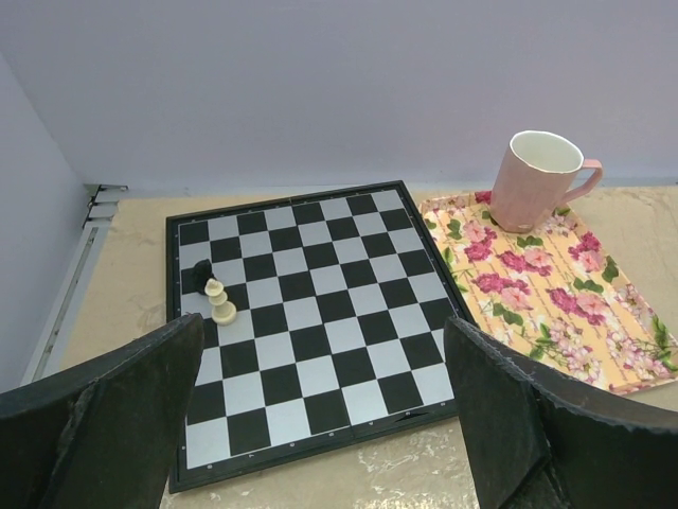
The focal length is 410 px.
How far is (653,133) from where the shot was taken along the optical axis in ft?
1.942

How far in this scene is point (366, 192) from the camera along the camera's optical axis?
56.0 centimetres

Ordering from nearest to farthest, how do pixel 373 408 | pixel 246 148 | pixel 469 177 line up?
pixel 373 408, pixel 246 148, pixel 469 177

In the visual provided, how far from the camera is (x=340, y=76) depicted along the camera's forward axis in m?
0.496

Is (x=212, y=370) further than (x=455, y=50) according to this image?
No

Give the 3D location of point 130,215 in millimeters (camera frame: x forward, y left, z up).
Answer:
(544, 285, 56)

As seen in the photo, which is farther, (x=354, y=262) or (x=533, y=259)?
(x=533, y=259)

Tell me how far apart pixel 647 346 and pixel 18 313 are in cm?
68.7

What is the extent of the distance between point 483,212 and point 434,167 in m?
0.105

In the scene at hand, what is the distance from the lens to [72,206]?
55.8 cm

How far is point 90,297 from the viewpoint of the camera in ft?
1.528

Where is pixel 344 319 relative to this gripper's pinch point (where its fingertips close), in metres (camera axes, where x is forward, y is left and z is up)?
(0.288, -0.007, -0.041)

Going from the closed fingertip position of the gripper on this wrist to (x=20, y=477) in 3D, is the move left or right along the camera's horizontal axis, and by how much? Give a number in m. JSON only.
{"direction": "left", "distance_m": 0.043}

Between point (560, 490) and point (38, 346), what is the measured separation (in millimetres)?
539

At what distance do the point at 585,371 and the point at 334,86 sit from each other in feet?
1.411

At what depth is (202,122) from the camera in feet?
1.745

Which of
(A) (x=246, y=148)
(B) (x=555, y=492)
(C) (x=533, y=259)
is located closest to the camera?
(B) (x=555, y=492)

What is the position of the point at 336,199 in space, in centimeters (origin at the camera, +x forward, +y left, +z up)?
(54.8, 1.3, 7.7)

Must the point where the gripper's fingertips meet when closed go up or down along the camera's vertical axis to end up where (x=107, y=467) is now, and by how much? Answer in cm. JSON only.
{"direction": "down", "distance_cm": 2.0}

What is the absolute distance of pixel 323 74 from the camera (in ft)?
1.615

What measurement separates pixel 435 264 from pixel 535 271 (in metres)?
0.128

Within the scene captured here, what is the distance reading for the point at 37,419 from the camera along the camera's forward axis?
0.222 ft

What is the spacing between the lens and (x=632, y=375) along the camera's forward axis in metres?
0.428

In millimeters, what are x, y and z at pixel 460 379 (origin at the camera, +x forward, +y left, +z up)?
(129, -36, -38)

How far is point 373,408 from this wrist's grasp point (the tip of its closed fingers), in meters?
0.262

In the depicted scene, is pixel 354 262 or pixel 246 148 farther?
pixel 246 148

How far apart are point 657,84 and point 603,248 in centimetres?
22.9
